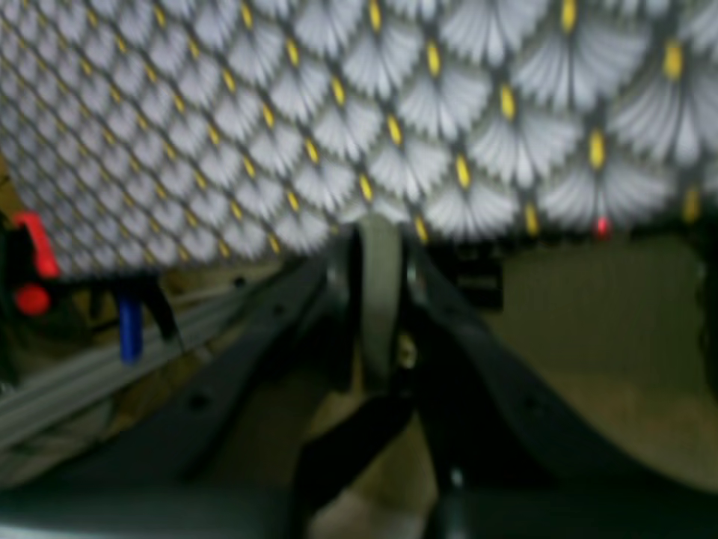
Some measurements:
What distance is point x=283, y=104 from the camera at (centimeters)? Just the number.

16.9

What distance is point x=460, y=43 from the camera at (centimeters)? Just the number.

12.5

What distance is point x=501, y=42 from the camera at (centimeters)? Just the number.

11.9

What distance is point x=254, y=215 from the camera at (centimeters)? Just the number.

19.9

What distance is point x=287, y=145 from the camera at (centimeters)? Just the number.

17.4

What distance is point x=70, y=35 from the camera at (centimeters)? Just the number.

25.2

